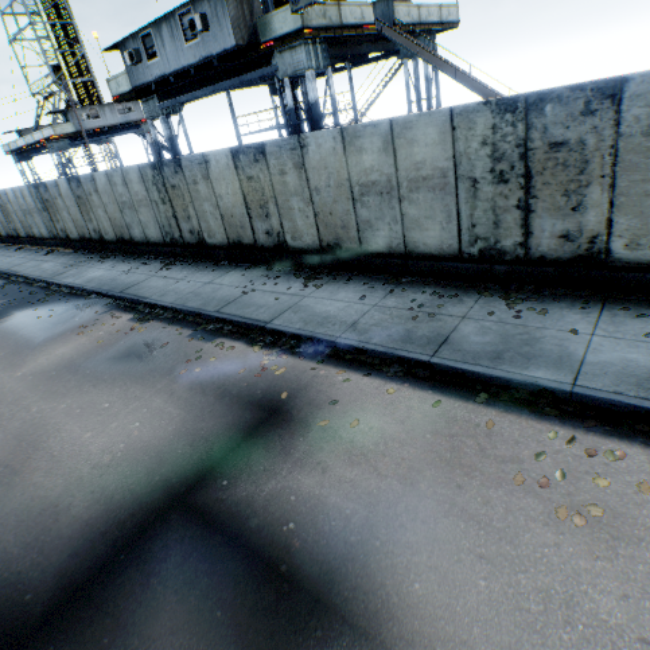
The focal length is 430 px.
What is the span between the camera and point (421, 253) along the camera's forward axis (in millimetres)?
9547

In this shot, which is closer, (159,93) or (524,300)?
(524,300)

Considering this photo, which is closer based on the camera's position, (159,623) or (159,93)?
(159,623)

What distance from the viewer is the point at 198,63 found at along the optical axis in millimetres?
15065

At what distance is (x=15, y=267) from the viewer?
19849 mm

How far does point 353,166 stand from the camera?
372 inches

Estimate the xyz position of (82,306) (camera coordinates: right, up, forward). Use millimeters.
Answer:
(-7767, 625, 13250)

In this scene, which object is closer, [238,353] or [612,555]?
[612,555]

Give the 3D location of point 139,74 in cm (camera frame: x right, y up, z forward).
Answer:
(-788, 1062, 1715)

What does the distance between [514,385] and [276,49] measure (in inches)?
551

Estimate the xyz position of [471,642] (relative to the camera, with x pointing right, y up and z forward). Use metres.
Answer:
(1.18, -2.57, 3.75)

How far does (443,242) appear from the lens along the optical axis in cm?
913

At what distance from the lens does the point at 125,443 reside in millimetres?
6775

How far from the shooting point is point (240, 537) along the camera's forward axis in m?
4.95

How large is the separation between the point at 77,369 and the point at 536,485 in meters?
9.04

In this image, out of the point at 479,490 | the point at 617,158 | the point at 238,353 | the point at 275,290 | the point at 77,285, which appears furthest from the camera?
the point at 77,285

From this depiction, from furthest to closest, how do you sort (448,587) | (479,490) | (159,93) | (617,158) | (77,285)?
(159,93) > (77,285) > (617,158) > (479,490) > (448,587)

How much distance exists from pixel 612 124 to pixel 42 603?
9712 mm

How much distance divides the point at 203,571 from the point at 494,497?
10.5ft

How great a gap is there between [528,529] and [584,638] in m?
0.95

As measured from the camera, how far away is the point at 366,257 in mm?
10415

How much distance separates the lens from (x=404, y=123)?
8.34m

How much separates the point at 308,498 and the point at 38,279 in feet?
55.9
